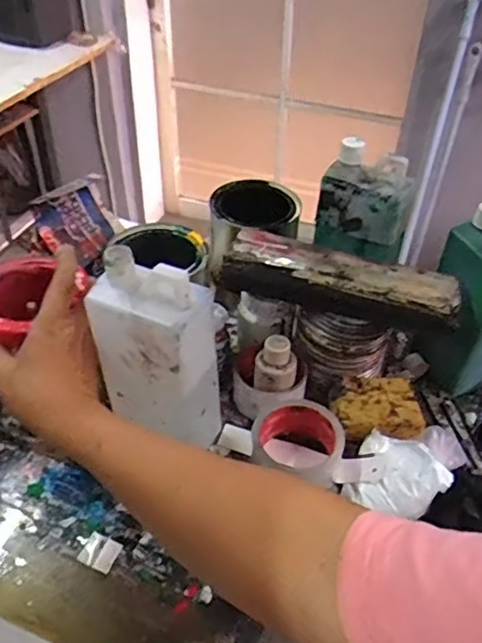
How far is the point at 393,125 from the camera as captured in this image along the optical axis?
1943 millimetres

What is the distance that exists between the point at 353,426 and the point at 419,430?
2.70 inches

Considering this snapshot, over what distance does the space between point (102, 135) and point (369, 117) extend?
0.939 m

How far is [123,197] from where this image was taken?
7.474 feet

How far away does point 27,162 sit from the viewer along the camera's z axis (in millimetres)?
2283

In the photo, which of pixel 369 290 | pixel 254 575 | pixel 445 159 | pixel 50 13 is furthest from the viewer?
pixel 445 159

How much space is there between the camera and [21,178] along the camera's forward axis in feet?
7.562

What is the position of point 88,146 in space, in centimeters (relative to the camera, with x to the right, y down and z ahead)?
(-53.3, -61.6, 212.8)

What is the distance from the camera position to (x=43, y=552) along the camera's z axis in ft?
1.788

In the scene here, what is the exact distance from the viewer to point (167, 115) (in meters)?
2.291

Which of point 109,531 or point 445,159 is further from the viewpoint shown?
point 445,159

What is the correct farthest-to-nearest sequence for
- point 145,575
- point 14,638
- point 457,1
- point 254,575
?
1. point 457,1
2. point 145,575
3. point 14,638
4. point 254,575

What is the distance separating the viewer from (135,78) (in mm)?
2124

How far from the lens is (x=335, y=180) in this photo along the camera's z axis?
63.4cm

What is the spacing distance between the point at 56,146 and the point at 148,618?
1.806 m

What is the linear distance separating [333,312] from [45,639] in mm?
400

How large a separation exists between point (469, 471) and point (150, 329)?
37.3 centimetres

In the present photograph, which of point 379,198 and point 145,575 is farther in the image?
point 379,198

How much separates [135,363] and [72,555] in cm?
19.4

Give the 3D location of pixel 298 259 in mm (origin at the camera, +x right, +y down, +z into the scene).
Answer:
(61, -66, 619)

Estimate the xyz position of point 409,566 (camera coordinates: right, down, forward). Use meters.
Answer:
(0.086, 0.125, 0.288)

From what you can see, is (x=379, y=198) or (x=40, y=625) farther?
(x=379, y=198)

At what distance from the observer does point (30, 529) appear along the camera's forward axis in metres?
0.563
